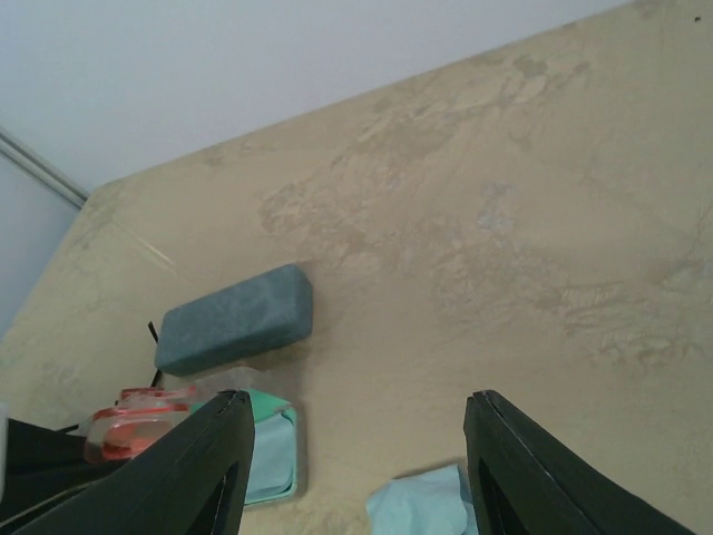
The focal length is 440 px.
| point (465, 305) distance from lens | 34.4 cm |
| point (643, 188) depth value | 33.3 cm |
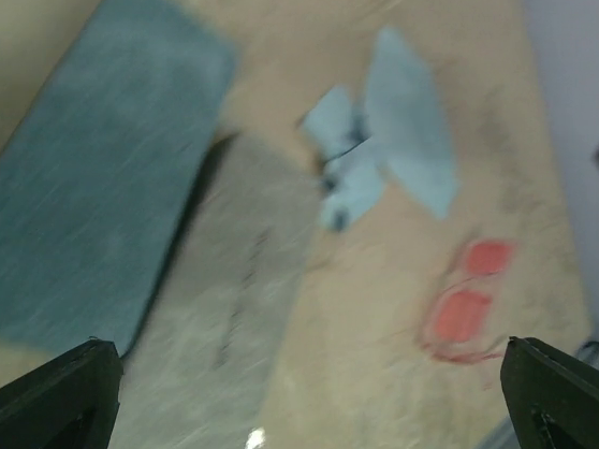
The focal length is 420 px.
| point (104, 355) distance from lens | 9.1 cm |
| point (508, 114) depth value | 53.5 cm |
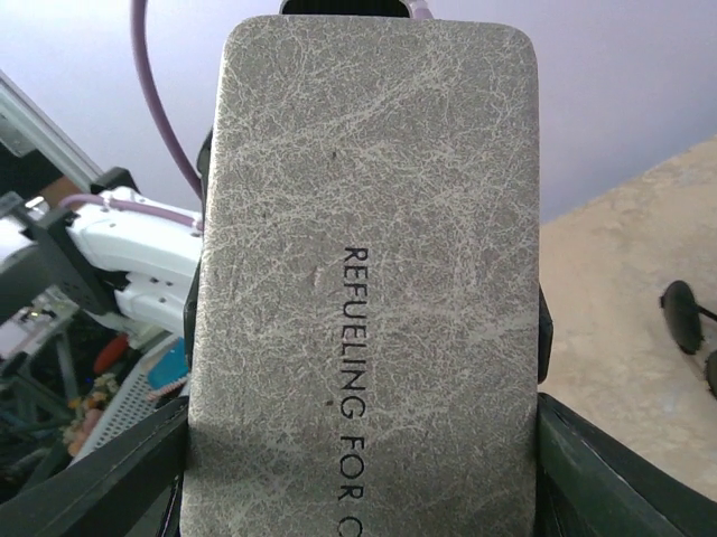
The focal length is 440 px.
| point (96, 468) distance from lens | 6.1 cm |
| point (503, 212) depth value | 8.3 cm |
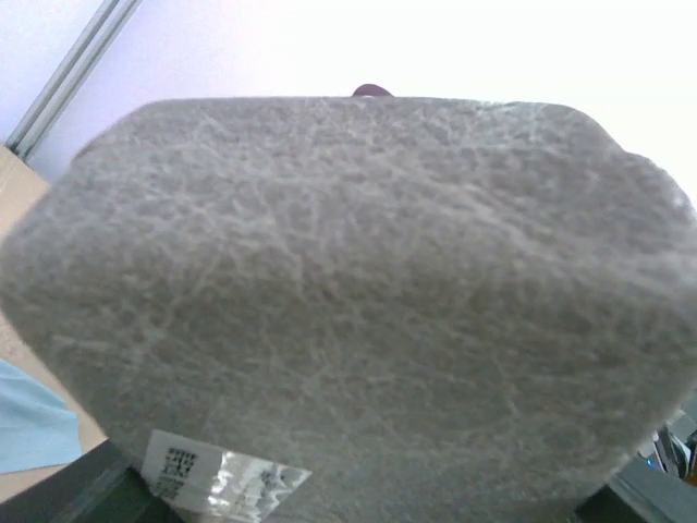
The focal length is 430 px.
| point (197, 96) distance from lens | 73.8 cm |
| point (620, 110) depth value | 70.6 cm |
